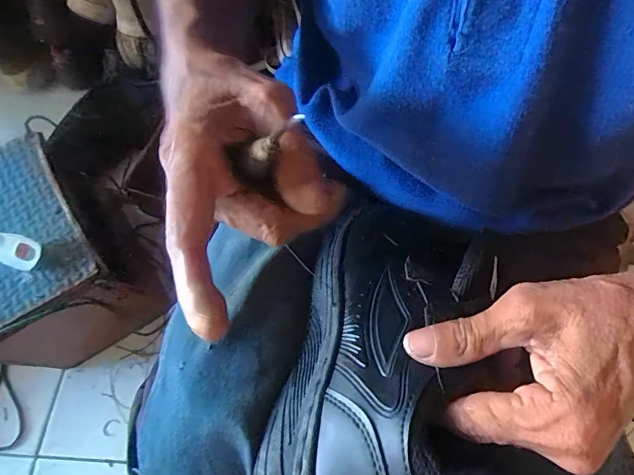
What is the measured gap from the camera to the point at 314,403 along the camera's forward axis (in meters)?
0.20

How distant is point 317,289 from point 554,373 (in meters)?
0.13

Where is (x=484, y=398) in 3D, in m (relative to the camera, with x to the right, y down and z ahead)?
(0.072, 0.070, 0.172)

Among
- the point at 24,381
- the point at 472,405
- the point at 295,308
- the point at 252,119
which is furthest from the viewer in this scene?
the point at 24,381

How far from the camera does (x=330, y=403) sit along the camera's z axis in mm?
193

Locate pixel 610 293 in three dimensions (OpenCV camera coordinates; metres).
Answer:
(0.125, 0.024, 0.164)

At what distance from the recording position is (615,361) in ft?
0.50

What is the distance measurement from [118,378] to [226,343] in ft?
1.66

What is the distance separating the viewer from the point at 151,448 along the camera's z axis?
0.21 m

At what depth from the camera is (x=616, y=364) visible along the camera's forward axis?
0.15 m

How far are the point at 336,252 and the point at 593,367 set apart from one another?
0.15 metres

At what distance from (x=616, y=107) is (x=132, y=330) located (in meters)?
0.66

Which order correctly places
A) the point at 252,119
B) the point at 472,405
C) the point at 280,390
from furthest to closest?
the point at 280,390
the point at 252,119
the point at 472,405

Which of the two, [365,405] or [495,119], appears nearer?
[365,405]

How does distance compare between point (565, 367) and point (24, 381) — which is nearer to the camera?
point (565, 367)

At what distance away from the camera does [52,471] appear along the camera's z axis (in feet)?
1.98

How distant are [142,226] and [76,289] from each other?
0.828 feet

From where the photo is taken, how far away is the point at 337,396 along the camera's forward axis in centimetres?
19.3

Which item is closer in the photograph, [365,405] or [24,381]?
[365,405]

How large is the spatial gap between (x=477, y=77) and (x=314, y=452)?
0.629ft

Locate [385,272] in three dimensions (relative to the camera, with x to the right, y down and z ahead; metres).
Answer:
(0.041, 0.021, 0.239)

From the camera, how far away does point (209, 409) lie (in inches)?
8.04

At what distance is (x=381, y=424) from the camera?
173 millimetres
